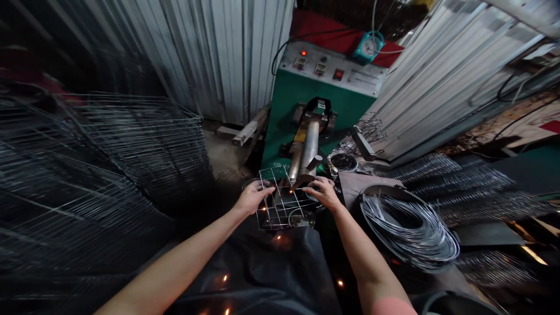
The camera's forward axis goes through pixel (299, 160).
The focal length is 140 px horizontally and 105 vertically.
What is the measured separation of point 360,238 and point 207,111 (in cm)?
156.7

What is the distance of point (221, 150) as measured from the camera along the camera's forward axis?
4.639 ft

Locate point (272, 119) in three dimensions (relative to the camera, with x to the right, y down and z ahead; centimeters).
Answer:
(-11.4, -22.7, 58.5)

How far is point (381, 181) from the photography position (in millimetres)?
863

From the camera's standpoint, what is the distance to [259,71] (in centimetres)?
93.5

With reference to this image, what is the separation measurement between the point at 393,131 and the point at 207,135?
1.86m

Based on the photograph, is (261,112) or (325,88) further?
(261,112)

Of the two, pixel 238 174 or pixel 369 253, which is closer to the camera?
pixel 369 253

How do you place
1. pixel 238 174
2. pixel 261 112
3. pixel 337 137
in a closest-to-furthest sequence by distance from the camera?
1. pixel 261 112
2. pixel 337 137
3. pixel 238 174

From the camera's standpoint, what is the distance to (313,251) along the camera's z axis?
434mm

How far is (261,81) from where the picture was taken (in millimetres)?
988

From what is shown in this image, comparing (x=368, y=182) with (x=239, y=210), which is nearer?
(x=239, y=210)

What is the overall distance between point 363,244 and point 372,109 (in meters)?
1.20

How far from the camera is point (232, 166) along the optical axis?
1.22 meters

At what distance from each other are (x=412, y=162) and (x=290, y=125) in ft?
4.68

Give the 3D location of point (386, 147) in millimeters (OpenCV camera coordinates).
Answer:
(1013, -193, 1609)

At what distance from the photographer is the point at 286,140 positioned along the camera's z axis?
0.68 metres

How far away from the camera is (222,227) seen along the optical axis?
27.9 centimetres

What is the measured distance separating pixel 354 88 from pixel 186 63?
1174mm

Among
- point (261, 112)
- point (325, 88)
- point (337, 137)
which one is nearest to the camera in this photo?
point (325, 88)

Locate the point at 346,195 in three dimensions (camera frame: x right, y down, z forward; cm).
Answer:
(24.0, 23.7, 69.9)

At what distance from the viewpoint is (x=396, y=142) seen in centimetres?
149.2

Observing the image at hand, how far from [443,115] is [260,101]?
1541 mm
